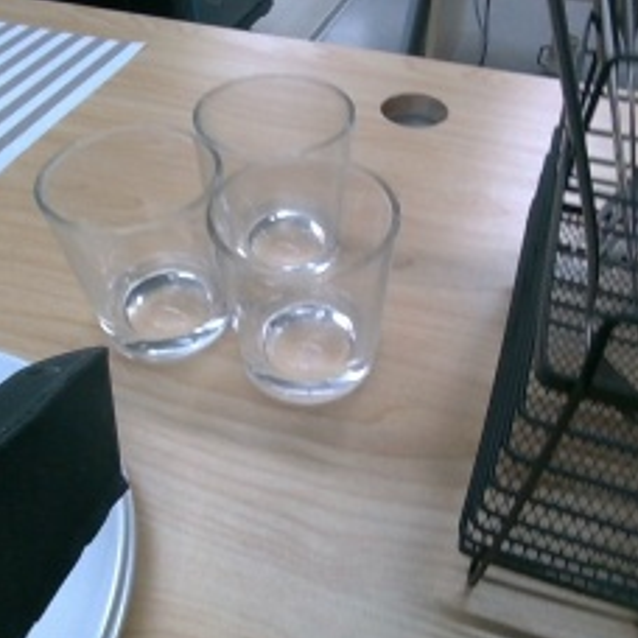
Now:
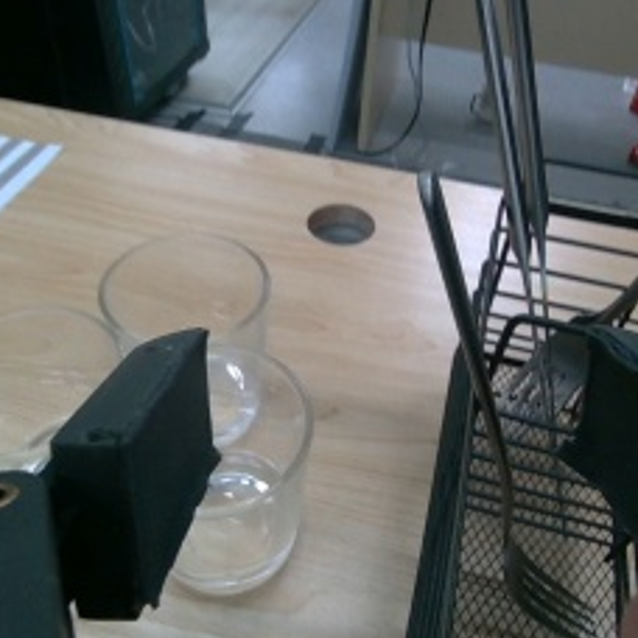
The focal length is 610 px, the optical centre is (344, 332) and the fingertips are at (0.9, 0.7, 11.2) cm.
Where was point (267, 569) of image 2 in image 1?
[345, 385]
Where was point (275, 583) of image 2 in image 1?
[353, 399]
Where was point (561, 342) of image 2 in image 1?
out of view
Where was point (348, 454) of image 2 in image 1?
[422, 298]
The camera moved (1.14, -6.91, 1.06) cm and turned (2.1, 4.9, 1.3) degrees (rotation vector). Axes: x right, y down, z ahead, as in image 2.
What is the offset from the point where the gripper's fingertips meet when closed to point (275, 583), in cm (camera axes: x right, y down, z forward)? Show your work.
In image 1: (353, 399)
Lens distortion: small
With the camera's turn undone = (353, 399) rotated by (-2.1, -4.9, -1.3) degrees = (302, 422)
Shift in y = 422 - 583 = -161 px
Pixels from centre = 422 - 332 = 90 px
Depth = (focal length * move down - pixels from centre * move ahead) / shift = (610 * (-6.91) - 90 * 1.06) / (-161) = (-4215.1 - 95.4) / (-161) = -4310.5 / (-161) = 26.8 cm
Right of the camera = (x - centre x) * depth / focal length = (275 - 344) * 26.8 / 610 = -3.0 cm
Down from the camera = (y - centre y) * depth / focal length = (583 - 332) * 26.8 / 610 = 11.0 cm
From the fingertips = (right, down, depth) - fingertips = (-3.0, 11.0, 26.8) - (0.9, 0.7, 11.2) = (-3.9, 10.3, 15.6) cm
Between the fingers? no
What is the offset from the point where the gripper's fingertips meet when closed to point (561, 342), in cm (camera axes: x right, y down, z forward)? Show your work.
In image 1: out of view, so can't triangulate
Estimated depth ~ 27.9 cm
Right of the camera = (x - centre x) * depth / focal length = (561 - 344) * 27.9 / 610 = 9.9 cm
Down from the camera = (y - centre y) * depth / focal length = (342 - 332) * 27.9 / 610 = 0.5 cm
From the fingertips = (right, down, depth) - fingertips = (9.9, 0.5, 27.9) - (0.9, 0.7, 11.2) = (9.0, -0.2, 16.7) cm
Between the fingers? no
